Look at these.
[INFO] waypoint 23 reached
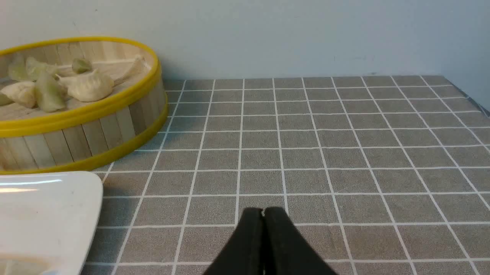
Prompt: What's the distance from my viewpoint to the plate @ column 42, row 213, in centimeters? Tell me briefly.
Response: About 32.0 cm.

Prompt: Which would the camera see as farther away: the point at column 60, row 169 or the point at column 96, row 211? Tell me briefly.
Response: The point at column 60, row 169 sits farther back.

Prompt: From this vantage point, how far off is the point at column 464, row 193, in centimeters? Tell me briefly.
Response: Roughly 34.8 cm.

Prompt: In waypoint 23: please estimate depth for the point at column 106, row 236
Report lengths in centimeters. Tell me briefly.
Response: The point at column 106, row 236 sits about 31.0 cm away.

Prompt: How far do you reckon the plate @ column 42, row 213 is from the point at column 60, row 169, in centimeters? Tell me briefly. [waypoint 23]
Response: Close to 6.1 cm.

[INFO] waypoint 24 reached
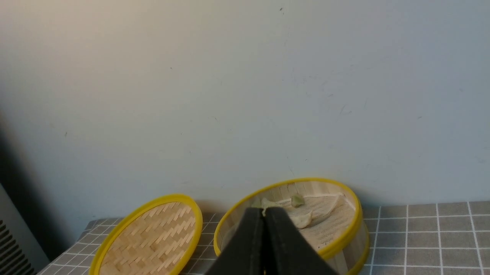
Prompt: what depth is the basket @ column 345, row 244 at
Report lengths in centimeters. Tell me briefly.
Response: Roughly 50.8 cm from the viewpoint.

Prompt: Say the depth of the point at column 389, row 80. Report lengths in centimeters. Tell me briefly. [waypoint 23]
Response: 55.9 cm.

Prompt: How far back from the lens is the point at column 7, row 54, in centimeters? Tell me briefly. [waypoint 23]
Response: Roughly 49.2 cm.

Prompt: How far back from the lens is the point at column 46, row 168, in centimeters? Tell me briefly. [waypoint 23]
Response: Close to 36.3 cm.

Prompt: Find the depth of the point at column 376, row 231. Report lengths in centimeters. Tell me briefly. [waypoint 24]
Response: Estimated at 60.9 cm.

